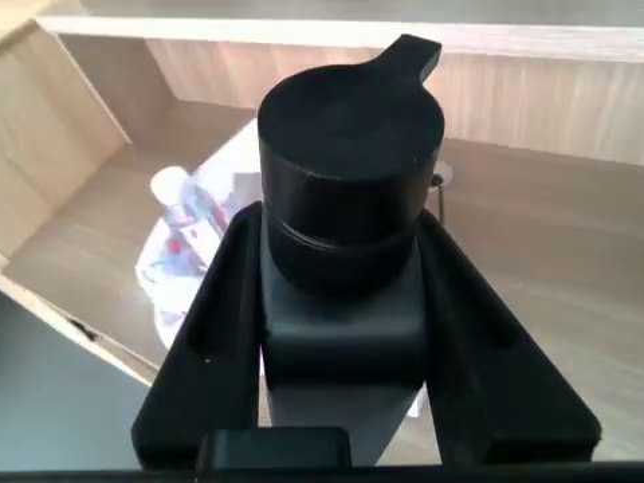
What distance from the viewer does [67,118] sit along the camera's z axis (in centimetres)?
74.0

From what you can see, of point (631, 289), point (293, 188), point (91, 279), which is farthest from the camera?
point (91, 279)

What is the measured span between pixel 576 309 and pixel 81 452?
1292 millimetres

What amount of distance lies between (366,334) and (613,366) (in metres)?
0.480

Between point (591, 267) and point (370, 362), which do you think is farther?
point (591, 267)

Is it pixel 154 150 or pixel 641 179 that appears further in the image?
pixel 154 150

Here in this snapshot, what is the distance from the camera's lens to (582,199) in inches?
22.85

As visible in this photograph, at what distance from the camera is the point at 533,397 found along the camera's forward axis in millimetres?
73

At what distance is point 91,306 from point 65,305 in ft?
0.162

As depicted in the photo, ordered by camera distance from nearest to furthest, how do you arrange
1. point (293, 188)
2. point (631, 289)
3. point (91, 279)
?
point (293, 188)
point (631, 289)
point (91, 279)

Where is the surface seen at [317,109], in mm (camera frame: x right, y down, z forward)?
(-1, -23, 77)

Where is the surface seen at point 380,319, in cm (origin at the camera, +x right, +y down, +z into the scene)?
(1.2, 1.6, 9.1)

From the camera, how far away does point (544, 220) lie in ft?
1.900

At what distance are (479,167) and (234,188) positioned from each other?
35.5 cm

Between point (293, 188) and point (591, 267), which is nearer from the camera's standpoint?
point (293, 188)

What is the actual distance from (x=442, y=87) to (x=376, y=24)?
0.607ft

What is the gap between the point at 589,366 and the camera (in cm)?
46.5

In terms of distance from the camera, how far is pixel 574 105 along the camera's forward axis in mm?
542

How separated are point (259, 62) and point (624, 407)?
656 millimetres

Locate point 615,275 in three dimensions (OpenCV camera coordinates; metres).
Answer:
(0.333, 0.039, 0.519)

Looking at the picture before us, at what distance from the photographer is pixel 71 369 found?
1.346 m

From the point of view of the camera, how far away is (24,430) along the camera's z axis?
1.259 m

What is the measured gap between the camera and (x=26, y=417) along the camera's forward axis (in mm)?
1281
